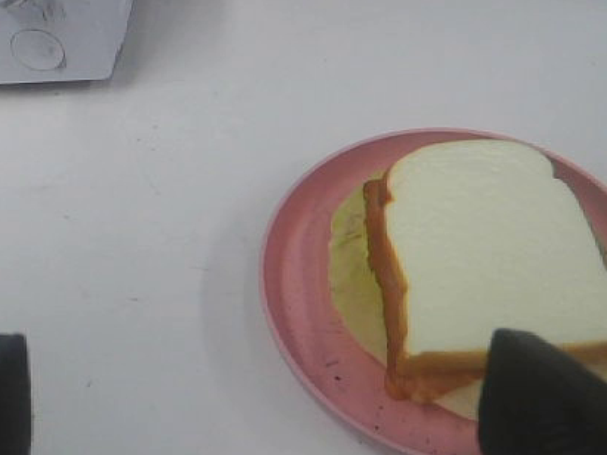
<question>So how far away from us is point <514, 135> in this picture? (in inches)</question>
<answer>19.5</answer>
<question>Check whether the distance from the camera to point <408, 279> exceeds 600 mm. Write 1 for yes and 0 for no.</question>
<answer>0</answer>
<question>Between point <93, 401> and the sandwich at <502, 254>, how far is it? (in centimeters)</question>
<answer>22.2</answer>
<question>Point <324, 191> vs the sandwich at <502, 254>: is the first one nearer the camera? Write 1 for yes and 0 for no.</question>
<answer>0</answer>
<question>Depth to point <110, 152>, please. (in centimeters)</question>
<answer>49.4</answer>
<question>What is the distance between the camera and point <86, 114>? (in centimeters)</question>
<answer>51.8</answer>
